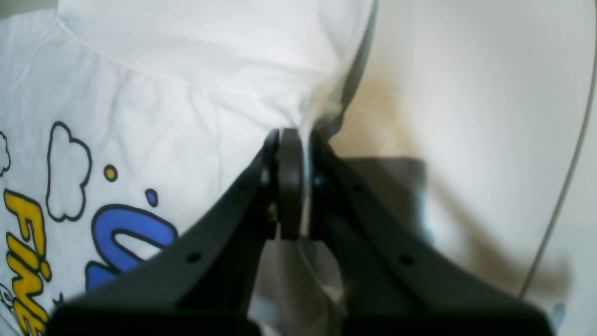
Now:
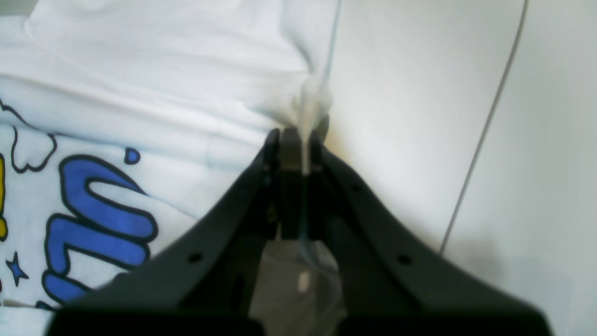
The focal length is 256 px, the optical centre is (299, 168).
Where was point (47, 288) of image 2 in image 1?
hidden
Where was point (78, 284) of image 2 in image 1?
hidden
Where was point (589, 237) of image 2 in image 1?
out of view
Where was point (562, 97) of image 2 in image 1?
out of view
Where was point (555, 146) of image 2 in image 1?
out of view
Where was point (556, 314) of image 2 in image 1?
out of view
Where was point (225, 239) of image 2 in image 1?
on the gripper
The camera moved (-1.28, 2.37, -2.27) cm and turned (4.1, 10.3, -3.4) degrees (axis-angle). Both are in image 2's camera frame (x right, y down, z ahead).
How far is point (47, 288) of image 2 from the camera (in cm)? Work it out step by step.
Match in image 1: hidden, so can't triangulate
Estimated depth ≈ 14.8 cm
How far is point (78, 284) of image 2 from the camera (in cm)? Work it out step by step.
Match in image 1: hidden, so can't triangulate
Estimated depth ≈ 14.5 cm
